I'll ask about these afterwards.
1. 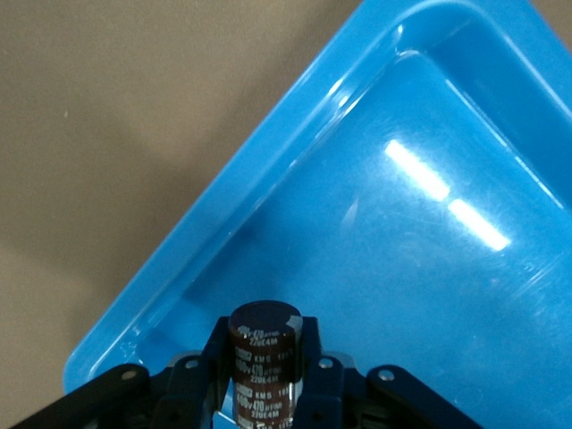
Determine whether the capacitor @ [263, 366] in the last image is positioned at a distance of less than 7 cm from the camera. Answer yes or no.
No.
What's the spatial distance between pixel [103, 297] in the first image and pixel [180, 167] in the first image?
8.5 cm.
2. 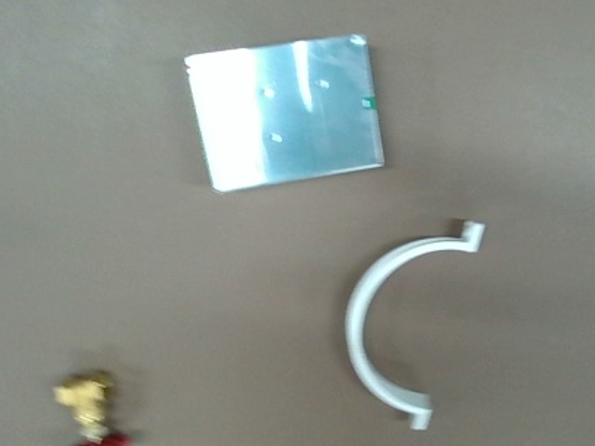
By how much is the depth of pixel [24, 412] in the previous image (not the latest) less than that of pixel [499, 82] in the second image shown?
26.2 cm.
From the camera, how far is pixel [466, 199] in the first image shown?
16.3 cm.
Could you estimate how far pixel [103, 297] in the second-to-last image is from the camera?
18.4 cm.
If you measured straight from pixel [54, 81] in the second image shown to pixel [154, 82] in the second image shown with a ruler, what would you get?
7.4 cm.
